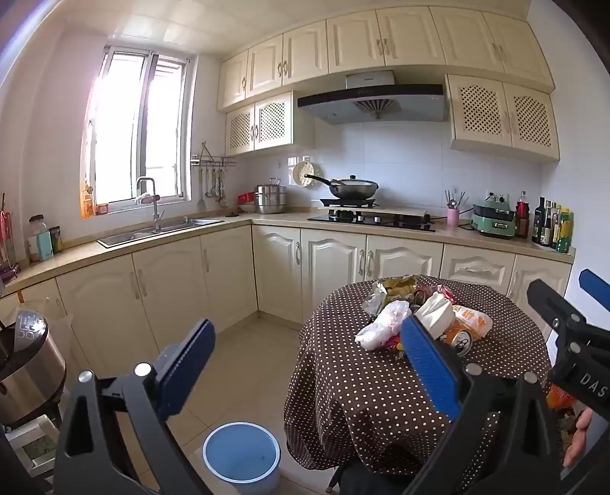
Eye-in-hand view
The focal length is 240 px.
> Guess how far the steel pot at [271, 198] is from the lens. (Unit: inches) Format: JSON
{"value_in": 73.2}
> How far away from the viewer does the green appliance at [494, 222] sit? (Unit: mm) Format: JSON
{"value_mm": 931}
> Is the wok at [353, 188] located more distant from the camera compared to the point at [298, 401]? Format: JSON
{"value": true}
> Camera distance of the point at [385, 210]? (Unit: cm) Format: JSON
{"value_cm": 125.2}
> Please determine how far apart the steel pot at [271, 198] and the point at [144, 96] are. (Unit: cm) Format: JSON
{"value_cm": 143.8}
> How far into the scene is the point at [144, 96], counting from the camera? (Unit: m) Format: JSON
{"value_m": 1.201}
